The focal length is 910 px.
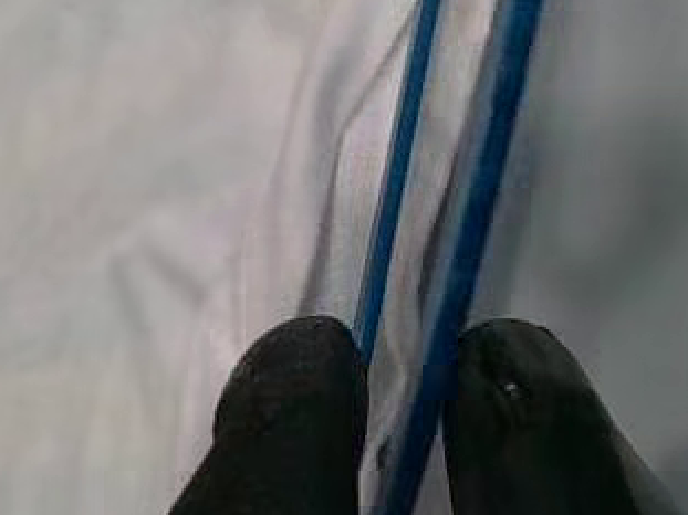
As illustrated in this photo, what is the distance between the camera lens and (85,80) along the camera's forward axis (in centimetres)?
26.7

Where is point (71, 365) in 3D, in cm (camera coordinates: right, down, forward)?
(-7.2, 2.9, 23.2)

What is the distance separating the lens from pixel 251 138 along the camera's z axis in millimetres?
217

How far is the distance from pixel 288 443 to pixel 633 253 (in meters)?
0.10

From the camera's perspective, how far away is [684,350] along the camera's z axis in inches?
5.97

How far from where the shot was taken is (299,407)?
7.9 centimetres

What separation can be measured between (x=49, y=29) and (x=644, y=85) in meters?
0.19

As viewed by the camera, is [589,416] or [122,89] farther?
[122,89]

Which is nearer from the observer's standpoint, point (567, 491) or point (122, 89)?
point (567, 491)

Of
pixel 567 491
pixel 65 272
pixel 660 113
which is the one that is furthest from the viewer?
pixel 65 272

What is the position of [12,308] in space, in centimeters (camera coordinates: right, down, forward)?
(-9.6, 1.5, 25.5)

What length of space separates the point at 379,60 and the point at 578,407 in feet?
0.40

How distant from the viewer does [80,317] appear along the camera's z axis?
0.773 ft

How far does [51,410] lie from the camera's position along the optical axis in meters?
0.23

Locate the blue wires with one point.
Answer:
(494,140)

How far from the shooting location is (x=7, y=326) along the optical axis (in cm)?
25.4

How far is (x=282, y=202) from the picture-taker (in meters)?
0.20

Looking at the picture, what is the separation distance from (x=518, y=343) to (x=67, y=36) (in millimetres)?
230
